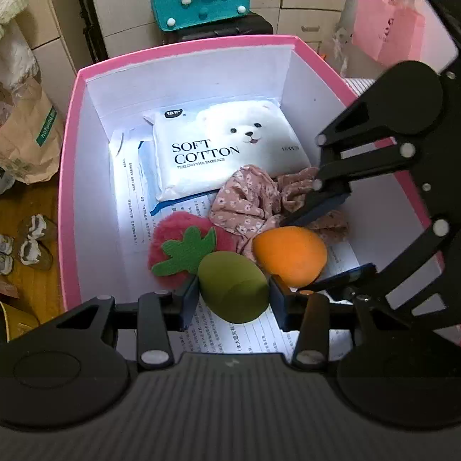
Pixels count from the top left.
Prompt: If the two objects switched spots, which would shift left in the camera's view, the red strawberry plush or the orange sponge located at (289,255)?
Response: the orange sponge

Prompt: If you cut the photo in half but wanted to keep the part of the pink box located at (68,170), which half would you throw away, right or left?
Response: right

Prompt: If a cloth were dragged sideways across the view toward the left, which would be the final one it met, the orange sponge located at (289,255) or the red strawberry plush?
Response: the red strawberry plush

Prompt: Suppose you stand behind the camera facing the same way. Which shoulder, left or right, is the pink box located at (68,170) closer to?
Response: left

